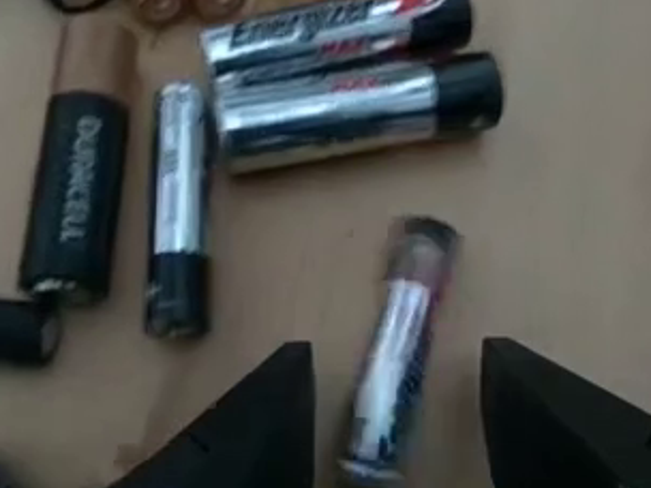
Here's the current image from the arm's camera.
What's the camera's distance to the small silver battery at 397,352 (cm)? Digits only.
10.7
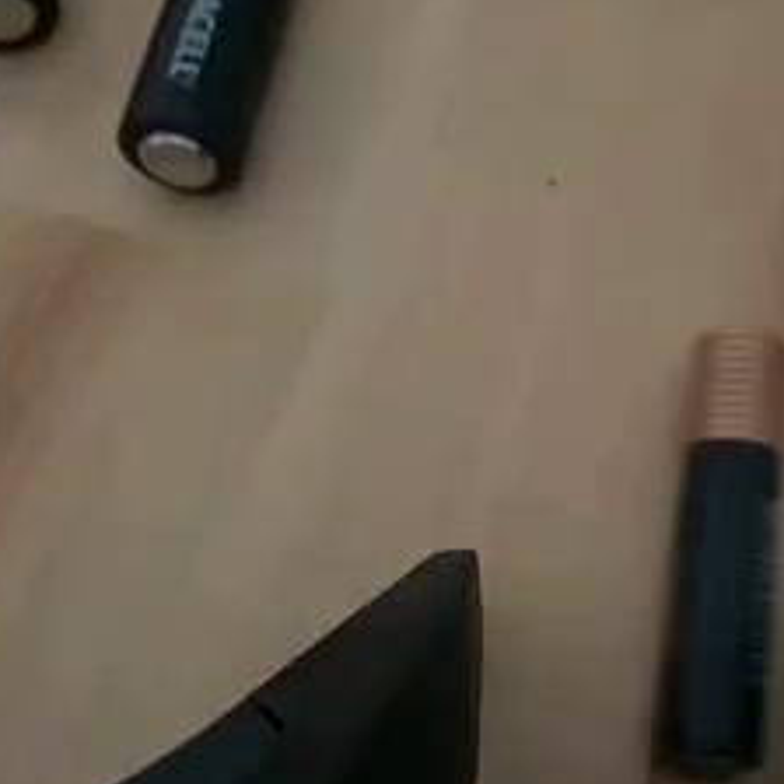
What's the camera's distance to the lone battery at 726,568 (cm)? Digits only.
10.8
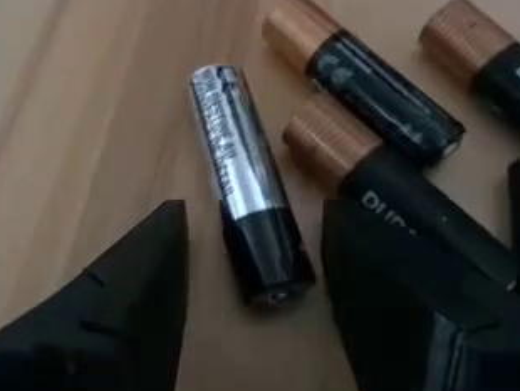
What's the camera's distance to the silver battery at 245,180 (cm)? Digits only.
10.3
